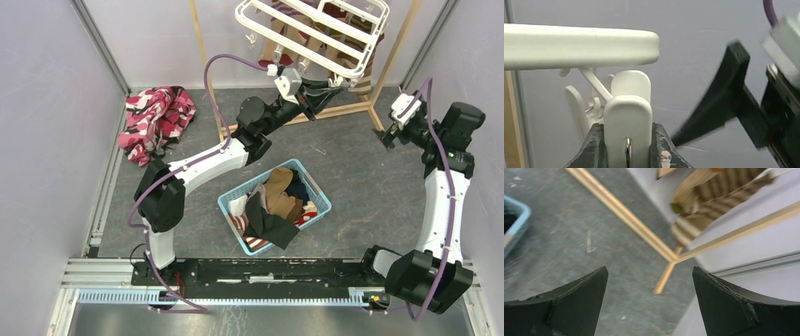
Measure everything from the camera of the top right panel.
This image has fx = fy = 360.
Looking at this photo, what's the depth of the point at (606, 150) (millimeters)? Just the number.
113
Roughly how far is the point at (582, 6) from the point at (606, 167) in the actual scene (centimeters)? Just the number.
55.8
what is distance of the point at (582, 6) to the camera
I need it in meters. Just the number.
0.622
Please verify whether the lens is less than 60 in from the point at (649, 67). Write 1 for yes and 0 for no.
1
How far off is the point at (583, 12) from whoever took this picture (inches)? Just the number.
24.7
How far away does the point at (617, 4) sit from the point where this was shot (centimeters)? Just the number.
60.3
